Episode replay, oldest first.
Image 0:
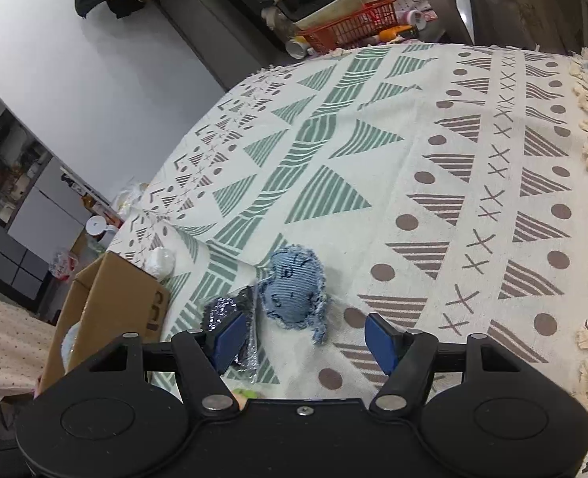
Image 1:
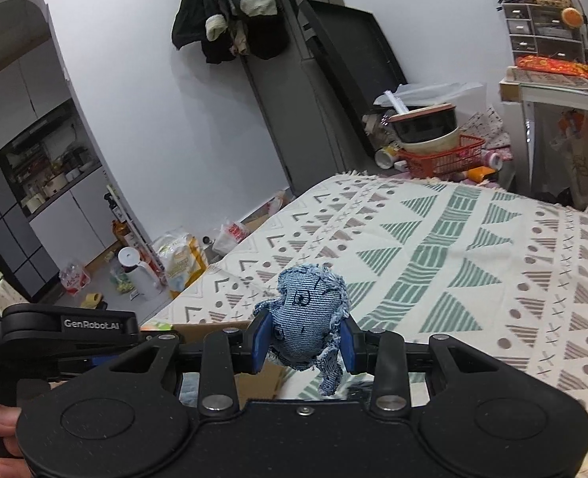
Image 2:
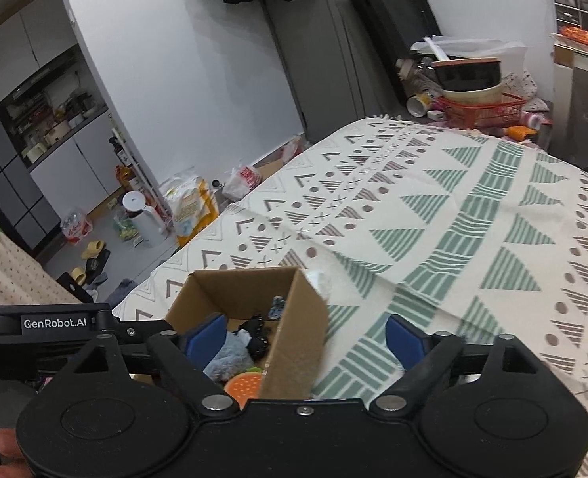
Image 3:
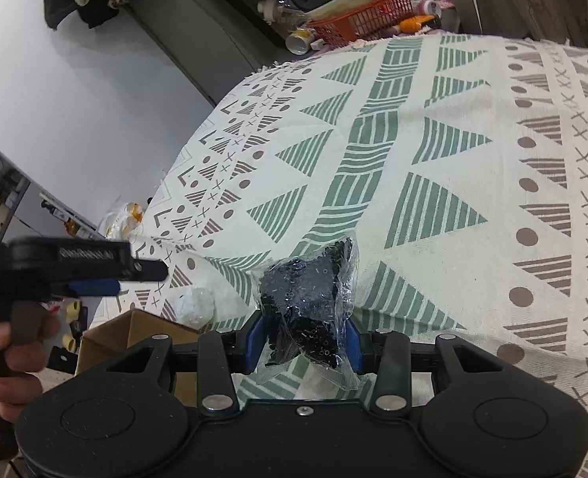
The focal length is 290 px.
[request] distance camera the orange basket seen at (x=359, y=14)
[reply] Looks like 38.3 cm.
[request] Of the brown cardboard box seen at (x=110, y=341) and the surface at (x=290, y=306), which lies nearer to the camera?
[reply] The surface at (x=290, y=306) is in front.
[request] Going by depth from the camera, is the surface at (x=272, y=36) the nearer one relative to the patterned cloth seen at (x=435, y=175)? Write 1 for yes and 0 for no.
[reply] 0
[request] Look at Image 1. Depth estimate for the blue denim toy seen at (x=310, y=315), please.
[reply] Looks like 12.8 cm.
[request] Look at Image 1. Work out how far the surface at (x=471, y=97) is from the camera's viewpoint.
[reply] Approximately 59.1 cm.
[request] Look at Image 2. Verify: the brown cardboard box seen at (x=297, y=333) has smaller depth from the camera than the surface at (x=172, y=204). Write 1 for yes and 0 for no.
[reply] 1
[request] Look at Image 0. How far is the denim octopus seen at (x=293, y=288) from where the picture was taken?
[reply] I'd estimate 19.6 cm.
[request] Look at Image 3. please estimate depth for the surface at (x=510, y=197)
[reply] 17.8 cm.
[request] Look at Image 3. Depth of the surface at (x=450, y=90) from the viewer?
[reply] I'd say 25.7 cm.
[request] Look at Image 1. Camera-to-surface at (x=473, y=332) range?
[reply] About 28.9 cm.
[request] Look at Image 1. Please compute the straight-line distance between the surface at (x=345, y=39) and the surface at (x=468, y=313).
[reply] Looks like 80.3 cm.
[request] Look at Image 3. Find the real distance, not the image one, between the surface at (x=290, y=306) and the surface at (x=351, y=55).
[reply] About 42.6 cm apart.
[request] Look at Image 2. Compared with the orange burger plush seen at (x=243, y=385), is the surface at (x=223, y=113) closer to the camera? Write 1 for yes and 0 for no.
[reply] 0
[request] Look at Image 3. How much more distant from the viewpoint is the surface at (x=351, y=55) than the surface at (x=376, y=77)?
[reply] About 5.3 cm further away.
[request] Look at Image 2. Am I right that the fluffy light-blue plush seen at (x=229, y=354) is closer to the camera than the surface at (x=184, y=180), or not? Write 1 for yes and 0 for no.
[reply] 1
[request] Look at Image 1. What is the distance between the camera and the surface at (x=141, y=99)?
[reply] It's about 118.1 cm away.
